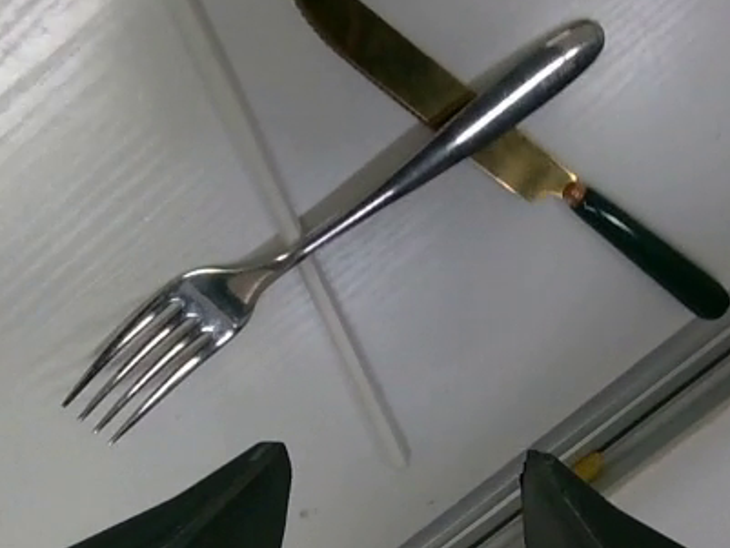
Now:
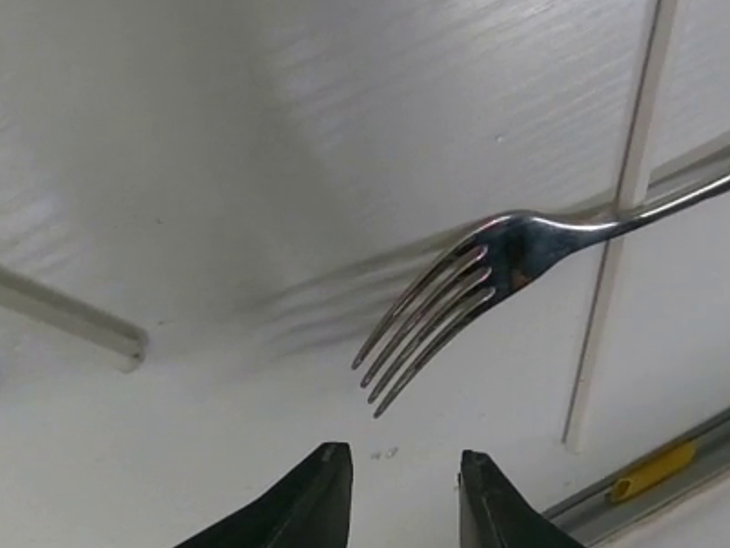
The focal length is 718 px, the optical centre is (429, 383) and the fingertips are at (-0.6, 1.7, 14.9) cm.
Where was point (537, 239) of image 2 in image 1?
[223, 284]
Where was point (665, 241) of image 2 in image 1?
[366, 263]
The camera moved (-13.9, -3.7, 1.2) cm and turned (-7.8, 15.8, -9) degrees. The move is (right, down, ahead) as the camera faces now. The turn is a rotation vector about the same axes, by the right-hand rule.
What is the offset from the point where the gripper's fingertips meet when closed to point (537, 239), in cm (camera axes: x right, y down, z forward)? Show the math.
Match in image 1: (223, 284)
Lens distortion: small
Without the rotation = (223, 284) rotated by (7.8, -15.8, 9) degrees = (3, 108)
Parallax in x = 3 - 537 = -534 px
Pixels from centre = 3 - 429 = -426 px
Depth = (focal length * move right - pixels from centre * move ahead) / parallax = (718 * (-13.9) - (-426) * 1.2) / (-534) = (-9980.2 - (-511.2)) / (-534) = -9469 / (-534) = 17.7 cm
Right of the camera = (x - centre x) * depth / focal length = (537 - 429) * 17.7 / 718 = 2.7 cm
Down from the camera = (y - centre y) * depth / focal length = (239 - 383) * 17.7 / 718 = -3.5 cm
Offset = (right, down, depth) - fingertips = (2.7, -3.5, 17.7) - (-0.6, 1.7, 14.9) = (3.3, -5.2, 2.8) cm
Between the fingers? no
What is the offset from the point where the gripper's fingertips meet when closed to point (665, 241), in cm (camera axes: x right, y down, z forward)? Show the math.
Match in image 1: (366, 263)
Lens distortion: small
Without the rotation = (366, 263) rotated by (7.8, -15.8, 9) degrees = (181, 122)
Parallax in x = 181 - 665 = -484 px
Pixels from centre = 181 - 429 = -248 px
Depth = (focal length * move right - pixels from centre * move ahead) / parallax = (718 * (-13.9) - (-248) * 1.2) / (-484) = (-9980.2 - (-297.6)) / (-484) = -9682.6 / (-484) = 20.0 cm
Right of the camera = (x - centre x) * depth / focal length = (665 - 429) * 20.0 / 718 = 6.6 cm
Down from the camera = (y - centre y) * depth / focal length = (241 - 383) * 20.0 / 718 = -4.0 cm
Offset = (right, down, depth) - fingertips = (6.6, -4.0, 20.0) - (-0.6, 1.7, 14.9) = (7.2, -5.7, 5.1) cm
Between the fingers? no
